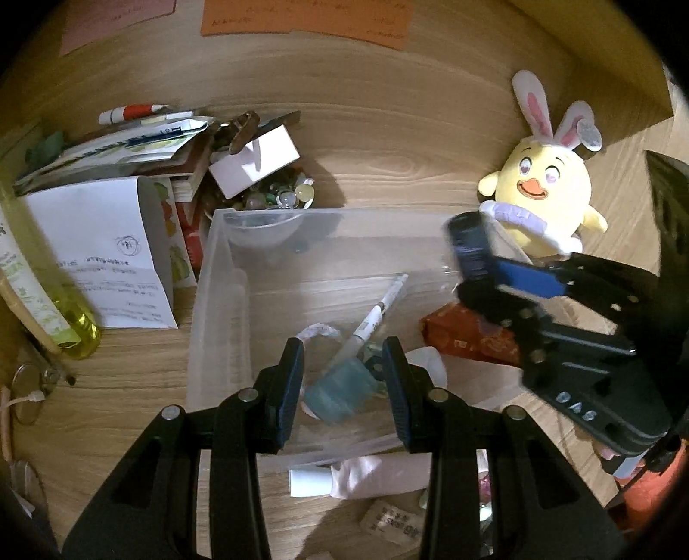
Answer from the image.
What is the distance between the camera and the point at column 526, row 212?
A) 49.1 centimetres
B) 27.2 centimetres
B
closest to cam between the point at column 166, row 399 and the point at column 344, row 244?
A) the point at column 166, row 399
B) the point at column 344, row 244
A
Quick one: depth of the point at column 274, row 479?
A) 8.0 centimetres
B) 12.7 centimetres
B
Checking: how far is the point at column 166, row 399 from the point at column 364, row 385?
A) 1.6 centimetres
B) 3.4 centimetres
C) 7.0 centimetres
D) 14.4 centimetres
D
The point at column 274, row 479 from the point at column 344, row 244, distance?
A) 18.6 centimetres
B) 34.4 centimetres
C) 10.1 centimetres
A
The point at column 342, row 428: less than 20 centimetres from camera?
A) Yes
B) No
A
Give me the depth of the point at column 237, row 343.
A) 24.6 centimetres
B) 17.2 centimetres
B
